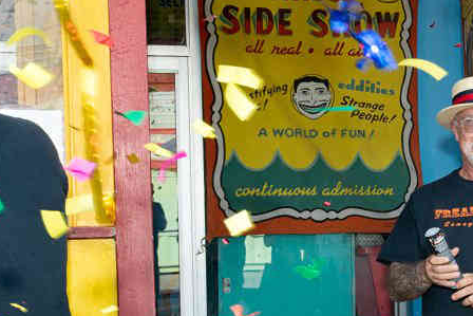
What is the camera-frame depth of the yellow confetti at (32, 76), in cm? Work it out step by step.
Edge pixels: (12, 66), (47, 87)
True size across the line of sight ≈ 11.7 cm
Apparent size = √((47 − 12)² + (87 − 66)²) = 41 px
Focal length ≈ 960 px
Depth = focal length × true size / apparent size = 960 × 11.7 / 41 = 274.0 cm
